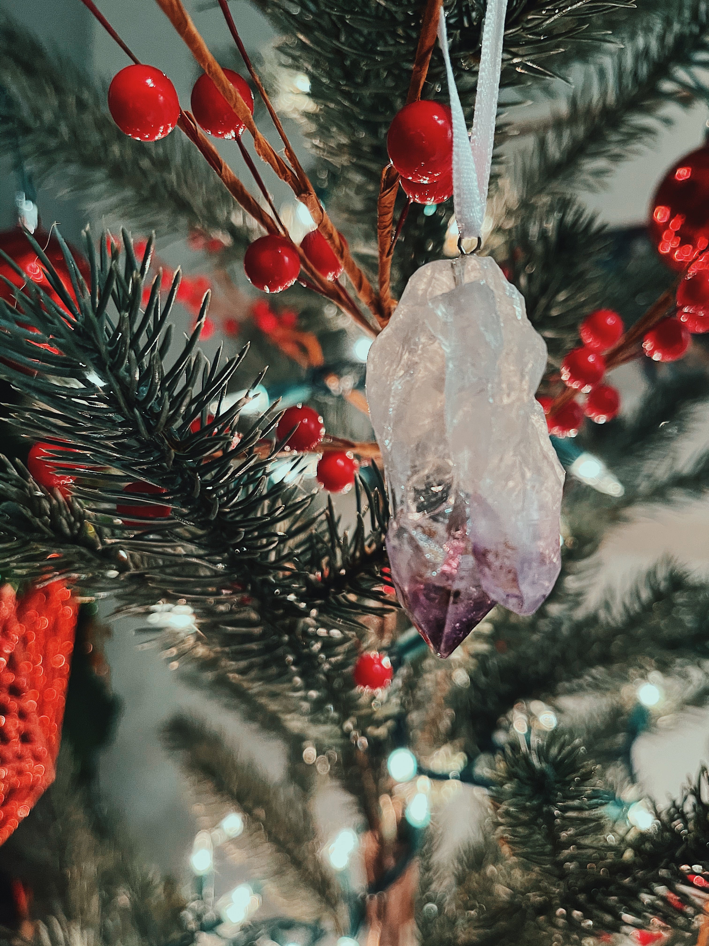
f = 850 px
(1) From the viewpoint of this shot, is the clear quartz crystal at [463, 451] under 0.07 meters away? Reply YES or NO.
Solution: NO
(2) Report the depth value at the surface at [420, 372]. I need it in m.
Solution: 0.139 meters
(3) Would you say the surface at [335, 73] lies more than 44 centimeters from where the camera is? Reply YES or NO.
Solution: NO
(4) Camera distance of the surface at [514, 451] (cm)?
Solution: 13.1 centimeters
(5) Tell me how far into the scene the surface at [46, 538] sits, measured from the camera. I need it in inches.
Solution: 6.9 inches
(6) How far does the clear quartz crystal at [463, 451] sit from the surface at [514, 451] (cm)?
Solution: 0.8 centimeters
